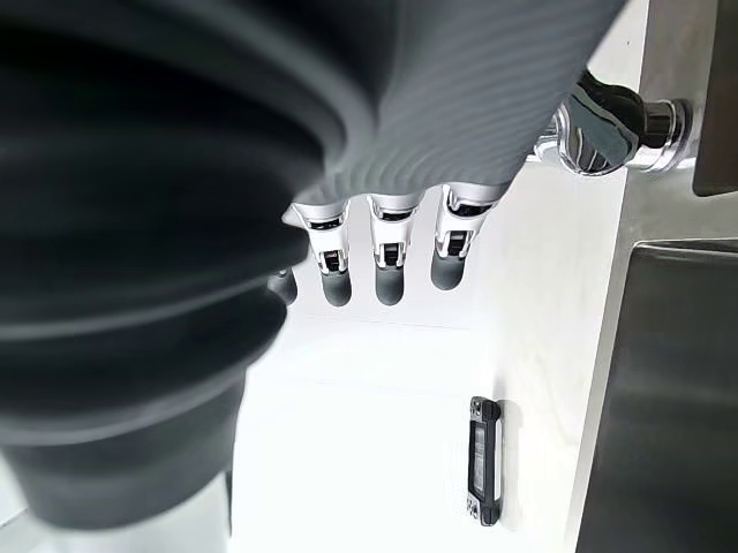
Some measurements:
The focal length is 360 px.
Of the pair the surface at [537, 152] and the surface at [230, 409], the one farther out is the surface at [537, 152].
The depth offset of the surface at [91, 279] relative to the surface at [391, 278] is -13.0 cm.
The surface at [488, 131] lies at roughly 7.6 cm from the camera.
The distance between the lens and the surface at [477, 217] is 13.8 cm.
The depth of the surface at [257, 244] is 6.1 cm.
